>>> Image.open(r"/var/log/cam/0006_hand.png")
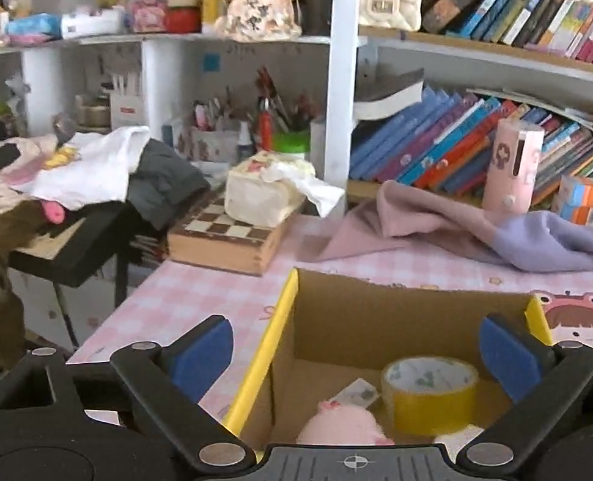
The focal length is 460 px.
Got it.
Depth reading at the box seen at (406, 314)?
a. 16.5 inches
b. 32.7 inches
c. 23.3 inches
a
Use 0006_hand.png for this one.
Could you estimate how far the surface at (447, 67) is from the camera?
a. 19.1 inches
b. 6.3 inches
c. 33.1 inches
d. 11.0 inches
c
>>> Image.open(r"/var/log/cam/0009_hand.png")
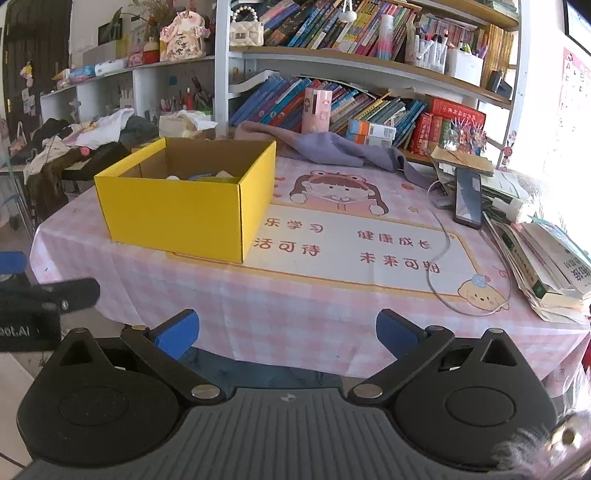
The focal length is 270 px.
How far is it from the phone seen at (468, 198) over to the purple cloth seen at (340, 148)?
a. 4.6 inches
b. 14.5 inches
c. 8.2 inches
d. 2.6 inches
b
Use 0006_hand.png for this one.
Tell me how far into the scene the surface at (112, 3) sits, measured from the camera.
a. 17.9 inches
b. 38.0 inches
b
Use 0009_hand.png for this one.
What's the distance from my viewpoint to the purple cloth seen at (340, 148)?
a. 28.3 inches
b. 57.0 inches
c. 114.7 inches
a
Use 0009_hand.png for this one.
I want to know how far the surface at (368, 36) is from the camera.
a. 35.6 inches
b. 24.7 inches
b
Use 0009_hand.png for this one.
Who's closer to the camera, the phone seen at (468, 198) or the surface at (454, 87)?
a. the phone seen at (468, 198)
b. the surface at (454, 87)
a
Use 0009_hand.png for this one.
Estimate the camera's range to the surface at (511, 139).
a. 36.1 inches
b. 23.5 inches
b
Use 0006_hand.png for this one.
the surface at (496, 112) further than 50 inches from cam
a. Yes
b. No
b
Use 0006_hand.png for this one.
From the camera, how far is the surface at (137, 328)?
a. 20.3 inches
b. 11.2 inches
a
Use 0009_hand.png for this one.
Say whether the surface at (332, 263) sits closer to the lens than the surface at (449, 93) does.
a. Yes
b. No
a
